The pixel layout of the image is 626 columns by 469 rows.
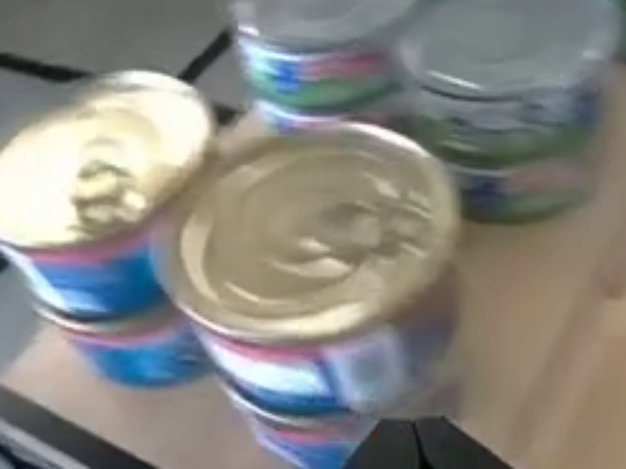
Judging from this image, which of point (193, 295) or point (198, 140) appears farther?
point (198, 140)

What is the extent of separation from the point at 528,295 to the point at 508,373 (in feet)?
0.12

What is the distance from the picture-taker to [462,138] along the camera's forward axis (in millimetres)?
307

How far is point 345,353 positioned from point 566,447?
253 mm

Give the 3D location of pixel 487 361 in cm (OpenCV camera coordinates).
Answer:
(6.3, 4.6, 29.1)

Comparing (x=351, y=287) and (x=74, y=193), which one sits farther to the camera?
(x=74, y=193)

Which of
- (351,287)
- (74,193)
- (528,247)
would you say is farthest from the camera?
(528,247)

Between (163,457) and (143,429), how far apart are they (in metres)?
0.02

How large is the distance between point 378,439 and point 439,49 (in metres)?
0.24

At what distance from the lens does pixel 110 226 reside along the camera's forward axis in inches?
10.26

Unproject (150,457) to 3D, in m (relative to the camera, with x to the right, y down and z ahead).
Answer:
(-0.058, 0.080, 0.290)

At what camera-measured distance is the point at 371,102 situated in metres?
0.36

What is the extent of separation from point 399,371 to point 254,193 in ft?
0.23

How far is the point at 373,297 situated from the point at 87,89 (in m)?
0.16

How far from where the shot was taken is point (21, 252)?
10.37 inches

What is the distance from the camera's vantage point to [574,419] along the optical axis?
428 millimetres

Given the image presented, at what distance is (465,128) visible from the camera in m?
0.30

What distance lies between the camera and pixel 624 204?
33.2 centimetres

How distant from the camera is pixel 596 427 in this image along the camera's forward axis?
421mm

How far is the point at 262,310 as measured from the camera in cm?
21.4

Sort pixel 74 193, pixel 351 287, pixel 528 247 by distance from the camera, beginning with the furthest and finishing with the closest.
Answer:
pixel 528 247
pixel 74 193
pixel 351 287

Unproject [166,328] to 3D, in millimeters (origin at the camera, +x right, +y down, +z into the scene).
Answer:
(-51, 33, 286)
